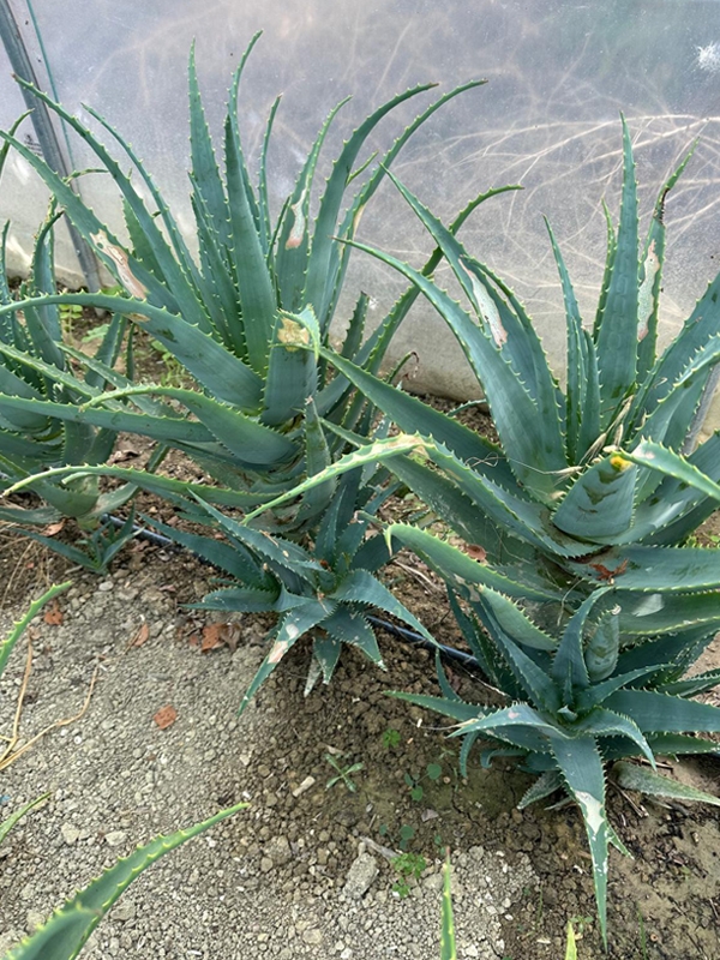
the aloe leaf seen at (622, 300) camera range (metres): 1.3
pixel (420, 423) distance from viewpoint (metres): 1.4
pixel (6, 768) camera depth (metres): 1.8
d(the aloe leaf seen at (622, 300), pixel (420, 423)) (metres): 0.4
